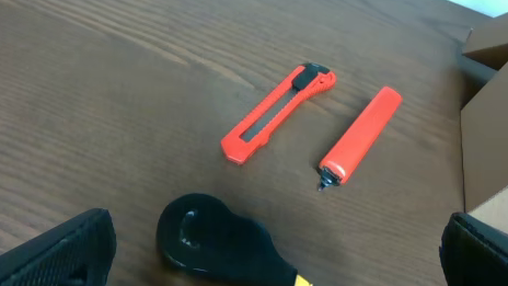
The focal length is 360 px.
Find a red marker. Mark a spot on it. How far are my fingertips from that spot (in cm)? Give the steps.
Where the fingertips would meet: at (273, 230), depth ≈ 9.5 cm
Red marker: at (343, 158), depth ≈ 25.6 cm
Ahead = object depth − fingertip depth = 25.6 − 9.5 = 16.1 cm
Right of the fingertips ≈ 4.9 cm
Down from the fingertips ≈ 0.5 cm
Total distance = √(ahead² + right² + down²) = √(16.1² + 4.9² + 0.5²) = 16.8 cm
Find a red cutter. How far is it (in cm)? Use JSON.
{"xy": [311, 78], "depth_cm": 32.6}
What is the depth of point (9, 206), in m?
0.202
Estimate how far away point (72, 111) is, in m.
0.255
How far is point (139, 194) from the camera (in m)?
0.228
